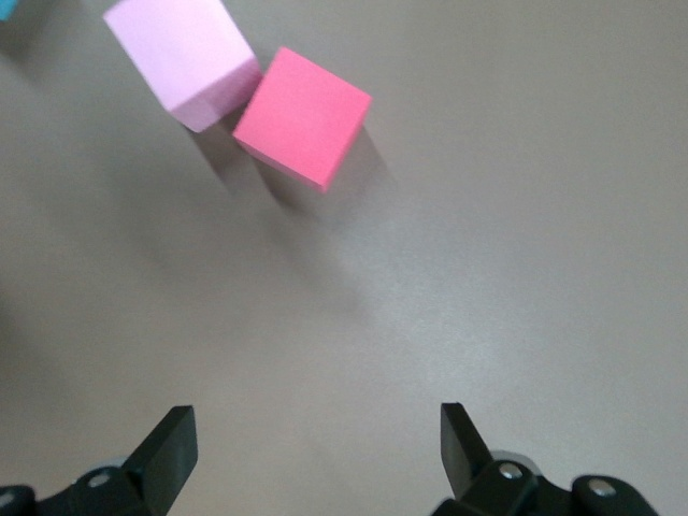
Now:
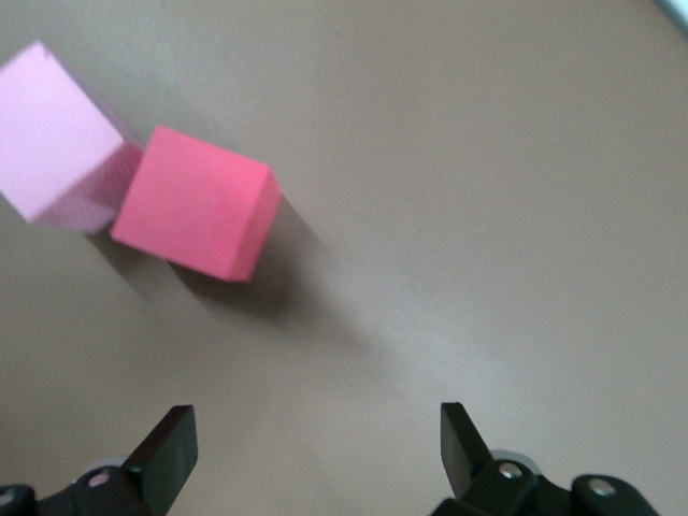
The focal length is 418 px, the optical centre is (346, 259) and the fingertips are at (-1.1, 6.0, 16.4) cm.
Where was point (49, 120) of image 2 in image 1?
[194, 28]
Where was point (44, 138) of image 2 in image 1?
[188, 42]
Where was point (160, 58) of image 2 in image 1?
out of view
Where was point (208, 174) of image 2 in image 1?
[319, 95]
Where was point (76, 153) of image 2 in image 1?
[213, 60]
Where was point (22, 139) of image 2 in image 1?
[170, 41]
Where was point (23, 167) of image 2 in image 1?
[168, 65]
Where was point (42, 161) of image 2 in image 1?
[184, 63]
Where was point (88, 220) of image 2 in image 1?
[202, 120]
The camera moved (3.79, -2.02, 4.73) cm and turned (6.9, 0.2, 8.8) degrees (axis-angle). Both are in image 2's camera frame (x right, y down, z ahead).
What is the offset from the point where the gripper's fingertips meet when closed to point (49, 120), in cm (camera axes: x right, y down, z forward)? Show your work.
Same point in image 1: (194, 28)
Lens distortion: small
Without the rotation = (194, 28) rotated by (-6.9, -0.2, -8.8) degrees = (172, 114)
Parallax in x = 172 - 49 = 123 px
Pixels from centre = 172 - 346 = -174 px
Depth = (focal length × move right - pixels from centre × move ahead) / parallax = (418 × 3.79 - (-174) × 4.73) / 123 = (1584.22 - (-823.02)) / 123 = 2407.24 / 123 = 19.6 cm
Right of the camera ≈ -14.1 cm
Down from the camera ≈ -6.6 cm
Offset = (right, down, depth) - fingertips = (-14.1, -6.6, 19.6) - (-1.1, 6.0, 16.4) = (-13.0, -12.6, 3.2) cm
Between the fingers? no
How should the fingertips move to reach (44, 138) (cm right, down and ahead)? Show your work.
Same point in image 1: (188, 42)
Lens distortion: small
Without the rotation = (188, 42) rotated by (-6.9, -0.2, -8.8) degrees = (168, 127)
Parallax in x = 168 - 44 = 124 px
Pixels from centre = 168 - 346 = -178 px
Depth = (focal length × move right - pixels from centre × move ahead) / parallax = (418 × 3.79 - (-178) × 4.73) / 124 = (1584.22 - (-841.94)) / 124 = 2426.16 / 124 = 19.6 cm
Right of the camera ≈ -14.4 cm
Down from the camera ≈ -5.8 cm
Offset = (right, down, depth) - fingertips = (-14.4, -5.8, 19.6) - (-1.1, 6.0, 16.4) = (-13.3, -11.8, 3.2) cm
Between the fingers? no
